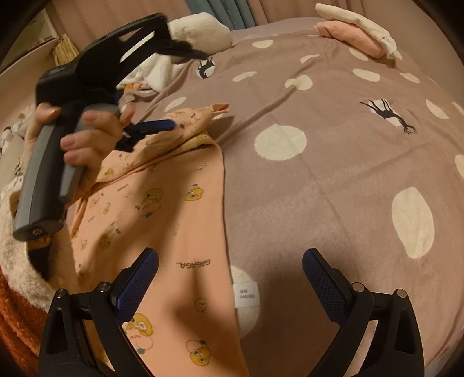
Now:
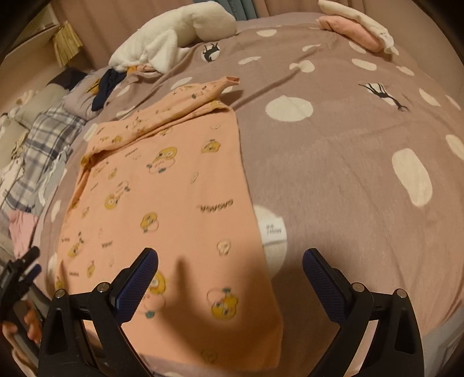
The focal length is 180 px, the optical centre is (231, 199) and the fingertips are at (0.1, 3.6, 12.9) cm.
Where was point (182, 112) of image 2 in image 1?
[168, 148]
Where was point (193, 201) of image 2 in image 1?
[174, 256]
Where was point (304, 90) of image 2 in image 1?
[299, 115]
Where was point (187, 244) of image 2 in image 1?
[169, 297]
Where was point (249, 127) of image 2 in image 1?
[235, 169]
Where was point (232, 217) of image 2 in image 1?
[209, 277]
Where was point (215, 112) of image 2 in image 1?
[202, 147]
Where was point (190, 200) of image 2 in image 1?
[172, 254]
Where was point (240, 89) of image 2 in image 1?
[231, 115]
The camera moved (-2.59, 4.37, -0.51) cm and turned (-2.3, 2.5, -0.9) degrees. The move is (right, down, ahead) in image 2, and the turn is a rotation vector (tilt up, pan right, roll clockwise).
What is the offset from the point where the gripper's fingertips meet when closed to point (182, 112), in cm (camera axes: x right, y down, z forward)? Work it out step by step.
Match in image 1: (168, 148)
Lens distortion: too large to triangulate
Depth by eye: about 23.6 cm
Right of the camera: about -7.3 cm
Down from the camera: about -12.8 cm
From the fingertips = (right, down, depth) - fingertips = (-7.3, -12.8, 23.6) - (0.1, 3.6, 12.9) = (-7.4, -16.4, 10.7) cm
Would the fingertips close on that exact spot? no
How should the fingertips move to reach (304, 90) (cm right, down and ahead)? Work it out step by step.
Match in image 1: (299, 115)
Lens distortion: too large to triangulate
Depth by eye: about 22.2 cm
Right of the camera: about 11.2 cm
Down from the camera: about -16.8 cm
From the fingertips = (right, down, depth) - fingertips = (11.2, -16.8, 22.2) - (0.1, 3.6, 12.9) = (11.1, -20.4, 9.3) cm
Would the fingertips close on that exact spot? no
